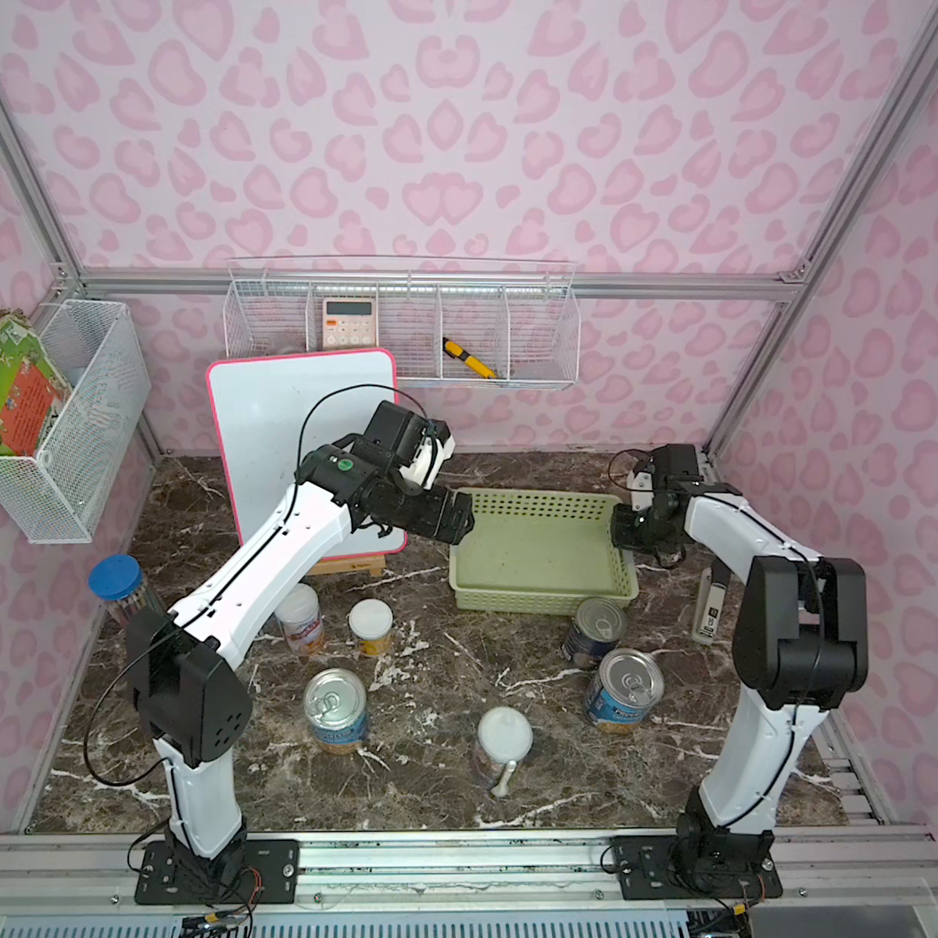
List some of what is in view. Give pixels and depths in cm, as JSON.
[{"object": "grey black stapler", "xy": [709, 610], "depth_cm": 94.7}, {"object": "red white lidded can", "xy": [300, 617], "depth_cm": 86.3}, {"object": "blue lid pencil jar", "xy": [117, 580], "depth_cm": 80.1}, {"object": "yellow can white lid spoon", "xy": [503, 733], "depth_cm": 73.3}, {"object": "dark navy tin can", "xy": [597, 624], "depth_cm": 86.2}, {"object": "small yellow white-lid can", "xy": [371, 621], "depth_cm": 90.7}]
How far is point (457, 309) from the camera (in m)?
1.029
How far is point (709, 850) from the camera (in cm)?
64.7
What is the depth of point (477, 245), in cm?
95.1
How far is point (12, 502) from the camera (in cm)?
75.5
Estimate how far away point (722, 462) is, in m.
1.261
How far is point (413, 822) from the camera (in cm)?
78.9
